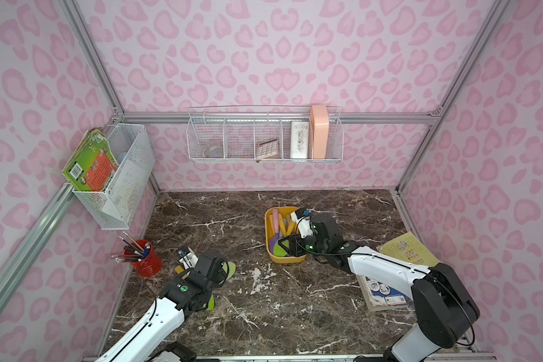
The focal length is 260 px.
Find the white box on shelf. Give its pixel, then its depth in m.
(299, 130), 0.936 m
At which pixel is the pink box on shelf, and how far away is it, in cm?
(320, 119), 82.8 cm
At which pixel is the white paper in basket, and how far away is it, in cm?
(128, 177), 87.1 cm
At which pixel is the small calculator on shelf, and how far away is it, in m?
(269, 147), 0.960 m
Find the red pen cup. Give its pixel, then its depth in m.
(147, 262), 0.891 m
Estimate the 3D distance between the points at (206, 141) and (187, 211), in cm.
33.4
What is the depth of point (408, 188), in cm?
123.3
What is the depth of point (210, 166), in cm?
117.9
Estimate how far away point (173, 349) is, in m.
0.659
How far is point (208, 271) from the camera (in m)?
0.605
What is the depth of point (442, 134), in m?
0.993
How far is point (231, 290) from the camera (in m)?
0.920
